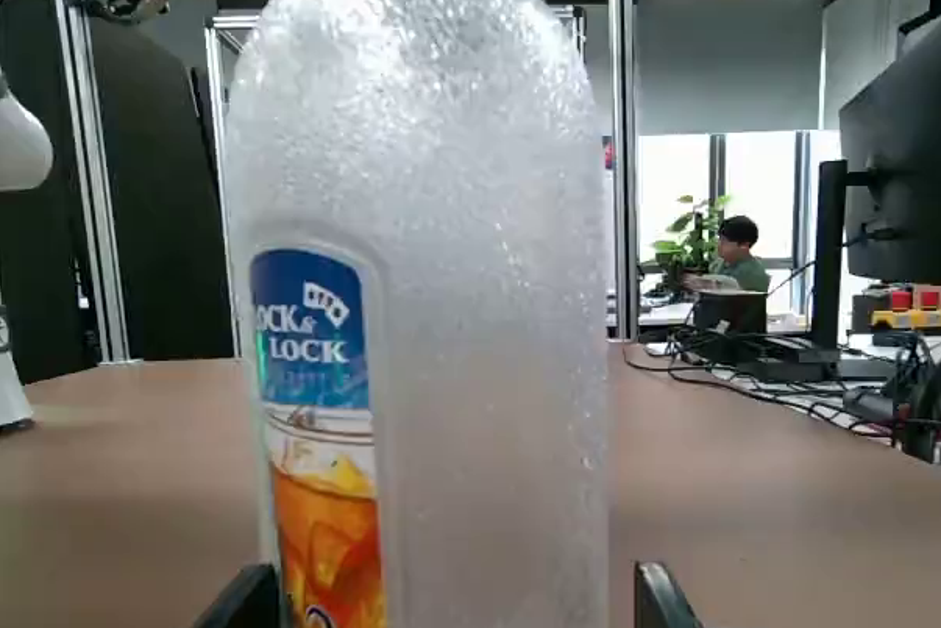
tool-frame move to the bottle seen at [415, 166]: 0.006 meters left, 0.095 meters up, 0.030 meters back.
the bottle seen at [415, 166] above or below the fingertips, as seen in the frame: Above.
